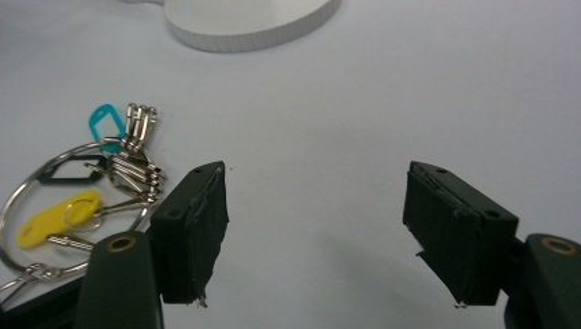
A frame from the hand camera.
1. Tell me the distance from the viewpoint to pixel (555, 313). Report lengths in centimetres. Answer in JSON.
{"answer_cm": 5}
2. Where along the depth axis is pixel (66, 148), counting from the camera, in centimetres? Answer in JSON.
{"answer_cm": 20}
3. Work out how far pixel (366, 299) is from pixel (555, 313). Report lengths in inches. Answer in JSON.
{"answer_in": 3}
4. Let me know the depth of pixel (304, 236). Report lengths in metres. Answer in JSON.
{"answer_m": 0.15}
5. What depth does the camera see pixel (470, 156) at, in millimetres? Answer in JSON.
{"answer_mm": 163}
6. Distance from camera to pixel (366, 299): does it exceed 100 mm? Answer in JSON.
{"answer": true}
